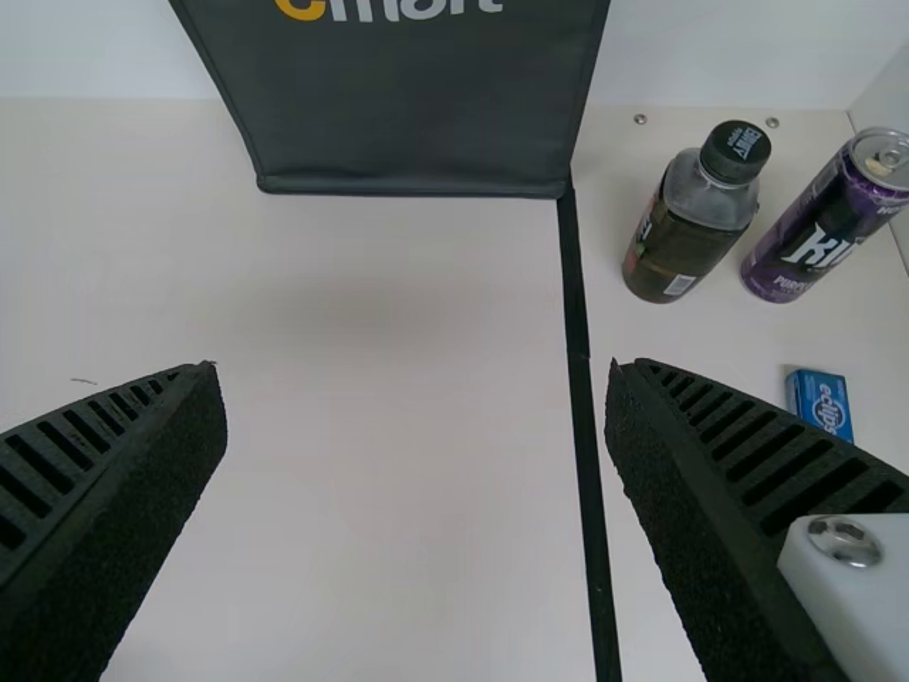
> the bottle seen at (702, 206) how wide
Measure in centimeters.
Roughly 7 cm
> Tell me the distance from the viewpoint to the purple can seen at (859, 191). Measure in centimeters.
Roughly 37 cm
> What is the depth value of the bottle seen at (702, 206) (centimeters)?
Roughly 38 cm
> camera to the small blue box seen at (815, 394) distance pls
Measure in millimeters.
Roughly 439 mm
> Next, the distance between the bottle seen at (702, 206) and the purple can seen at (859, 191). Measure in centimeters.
Roughly 10 cm
